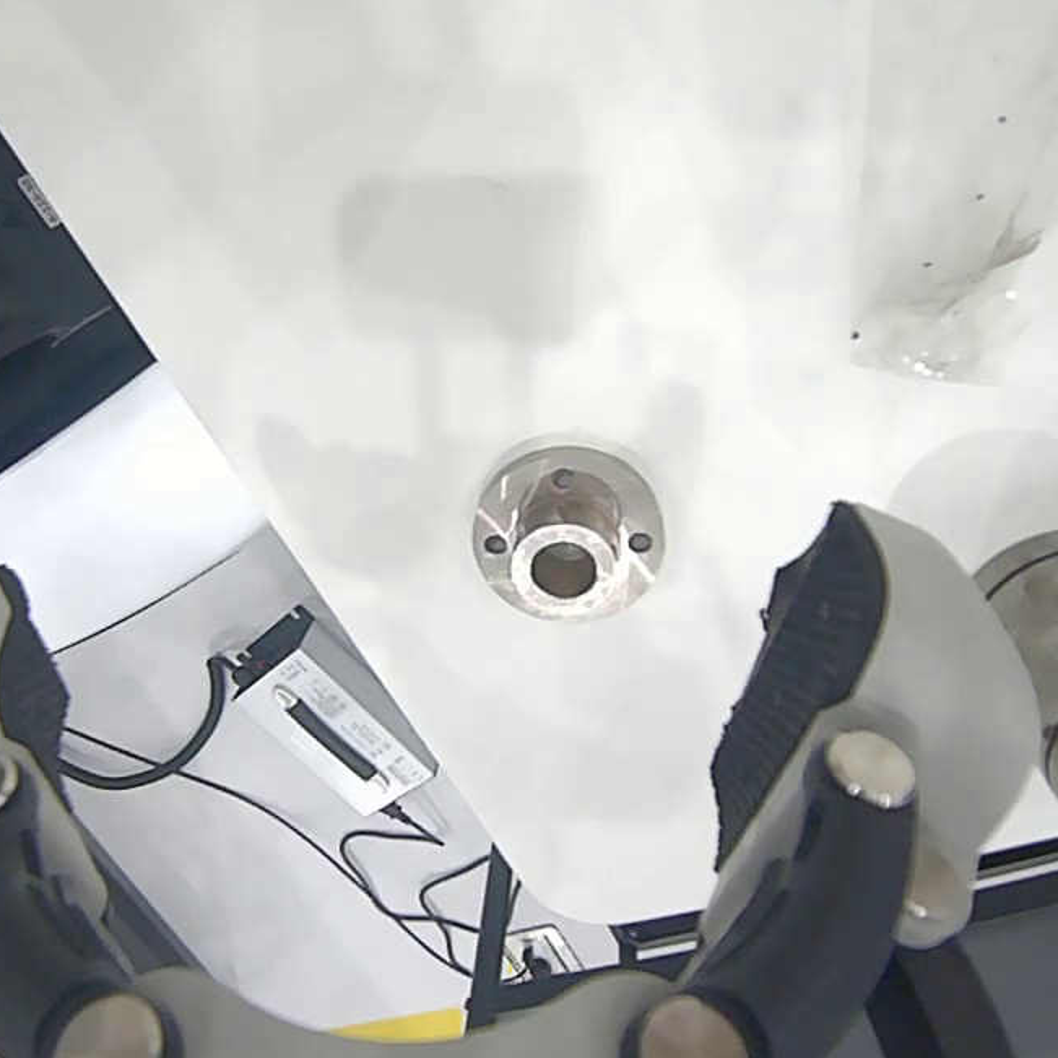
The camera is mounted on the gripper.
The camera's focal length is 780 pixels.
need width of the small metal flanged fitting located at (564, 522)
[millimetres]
It's about 57 mm across.
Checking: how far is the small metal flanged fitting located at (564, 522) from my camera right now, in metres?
The camera is 0.214 m from the small metal flanged fitting located at (564, 522).
